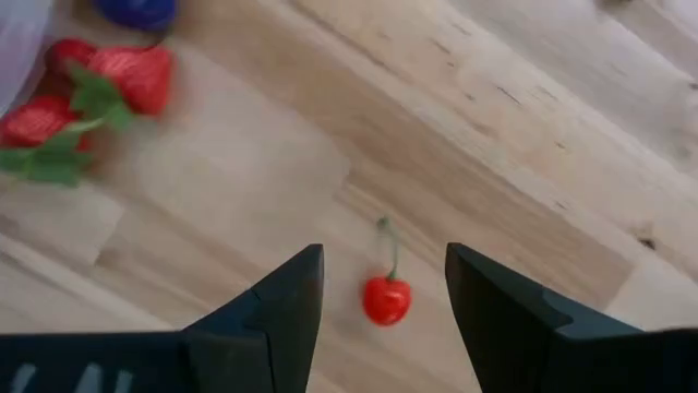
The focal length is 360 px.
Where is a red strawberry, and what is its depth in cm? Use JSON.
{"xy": [136, 67], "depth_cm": 15.9}
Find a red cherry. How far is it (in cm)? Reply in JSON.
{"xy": [386, 290], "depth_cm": 18.7}
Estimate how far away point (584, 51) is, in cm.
19.0
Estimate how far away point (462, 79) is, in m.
0.188
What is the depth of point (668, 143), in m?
0.198
